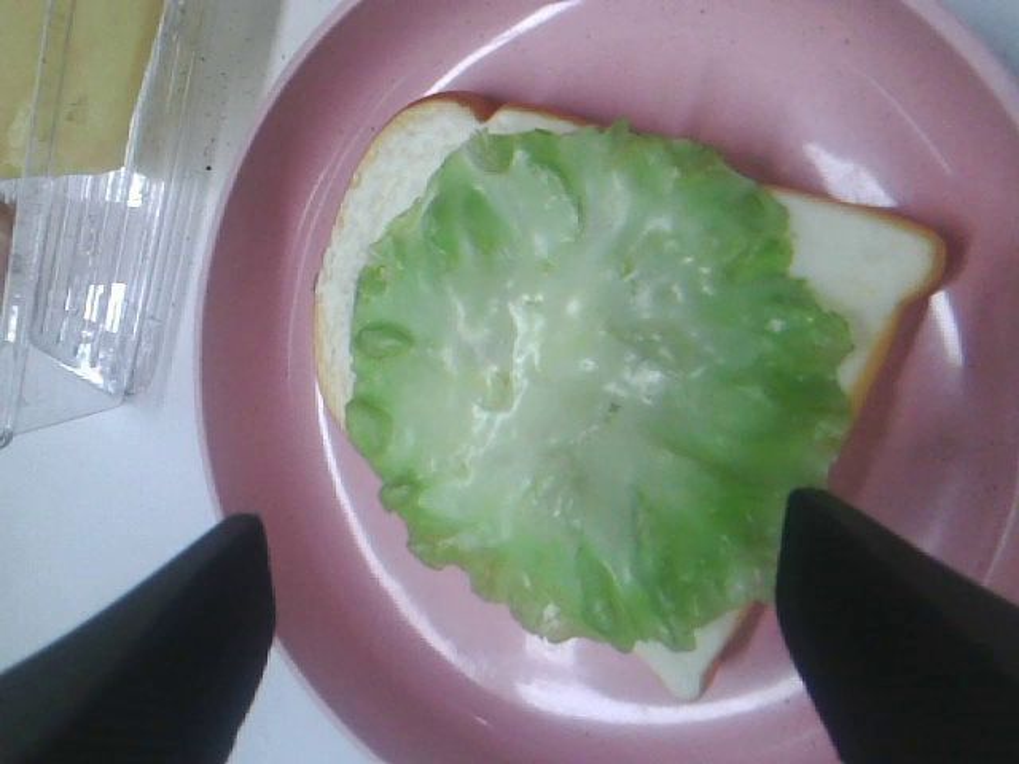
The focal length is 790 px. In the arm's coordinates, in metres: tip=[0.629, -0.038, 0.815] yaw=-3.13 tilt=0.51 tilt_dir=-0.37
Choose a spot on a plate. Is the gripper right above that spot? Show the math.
Plate: at (854, 102)
Going straight down, the gripper lands at: (614, 469)
Gap right in the picture ~ 0.037 m
Gap up in the picture ~ 0.074 m
Picture right, in the arm's axes = (cos(yaw), sin(yaw)) = (cos(-3.13), sin(-3.13)) = (-1.000, -0.012)
Picture up, in the arm's axes = (-sin(yaw), cos(yaw)) = (0.012, -1.000)
Move = gap right * picture right + gap up * picture up = 0.037 * (-1.000, -0.012) + 0.074 * (0.012, -1.000) = (-0.036, -0.074) m
New position = tip + move = (0.629, -0.038) + (-0.036, -0.074) = (0.593, -0.112) m
Length of the move = sqrt((-0.036)**2 + (-0.074)**2) = 0.082 m
Lined up (within 0.02 m)? 0.082 >= 0.02, so no
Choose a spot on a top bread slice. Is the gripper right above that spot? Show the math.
Top bread slice: at (868, 261)
Going straight down, the gripper lands at: (614, 469)
Gap right in the picture ~ 0.044 m
Gap up in the picture ~ 0.043 m
Picture right, in the arm's axes = (cos(yaw), sin(yaw)) = (cos(-3.13), sin(-3.13)) = (-1.000, -0.012)
Picture up, in the arm's axes = (-sin(yaw), cos(yaw)) = (0.012, -1.000)
Move = gap right * picture right + gap up * picture up = 0.044 * (-1.000, -0.012) + 0.043 * (0.012, -1.000) = (-0.043, -0.044) m
New position = tip + move = (0.629, -0.038) + (-0.043, -0.044) = (0.586, -0.082) m
Length of the move = sqrt((-0.043)**2 + (-0.044)**2) = 0.062 m
Lined up (within 0.02 m)? 0.062 >= 0.02, so no
